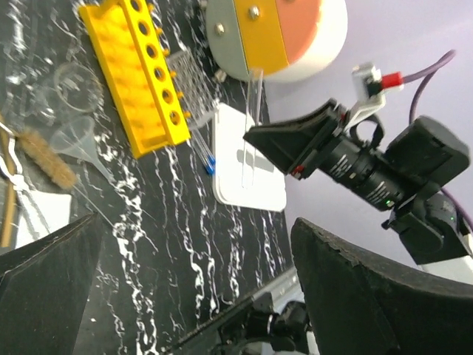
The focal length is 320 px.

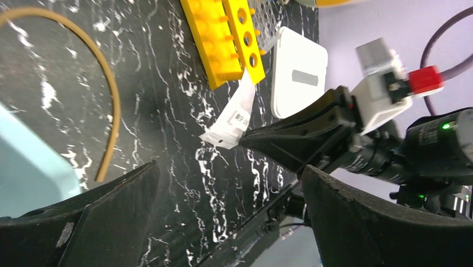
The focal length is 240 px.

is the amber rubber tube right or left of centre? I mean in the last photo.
Left.
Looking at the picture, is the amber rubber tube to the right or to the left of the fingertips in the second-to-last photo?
Left.
